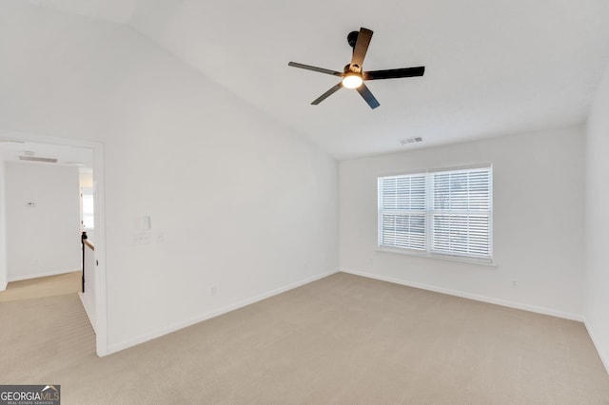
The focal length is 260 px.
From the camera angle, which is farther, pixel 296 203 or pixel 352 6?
pixel 296 203

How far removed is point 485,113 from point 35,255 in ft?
27.8

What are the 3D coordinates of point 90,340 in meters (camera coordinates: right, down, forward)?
(-2.39, 1.55, 2.92)

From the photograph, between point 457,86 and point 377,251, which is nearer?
point 457,86

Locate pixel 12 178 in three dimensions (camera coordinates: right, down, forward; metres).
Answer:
(-5.89, -0.49, 5.28)

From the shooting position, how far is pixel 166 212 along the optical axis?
317 centimetres

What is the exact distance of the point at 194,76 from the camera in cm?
340

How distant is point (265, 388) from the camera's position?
2.19 meters

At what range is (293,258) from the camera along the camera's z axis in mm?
4824

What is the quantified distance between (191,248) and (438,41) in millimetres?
3518

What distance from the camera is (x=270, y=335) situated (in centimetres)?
309

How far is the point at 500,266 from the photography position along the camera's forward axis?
396 cm

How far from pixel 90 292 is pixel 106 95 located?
2991mm

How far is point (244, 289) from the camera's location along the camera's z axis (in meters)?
3.98

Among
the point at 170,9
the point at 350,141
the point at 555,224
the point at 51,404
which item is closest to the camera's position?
the point at 51,404

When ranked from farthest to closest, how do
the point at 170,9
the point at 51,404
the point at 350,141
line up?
the point at 350,141 → the point at 170,9 → the point at 51,404

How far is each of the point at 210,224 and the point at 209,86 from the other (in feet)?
6.20

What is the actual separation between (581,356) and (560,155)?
7.99 ft

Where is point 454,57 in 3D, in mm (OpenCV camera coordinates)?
(1437, -1391, 2508)

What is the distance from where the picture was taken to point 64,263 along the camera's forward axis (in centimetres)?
579

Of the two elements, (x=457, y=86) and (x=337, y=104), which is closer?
(x=457, y=86)

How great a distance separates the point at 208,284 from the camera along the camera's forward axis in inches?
140

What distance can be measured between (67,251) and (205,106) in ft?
17.0
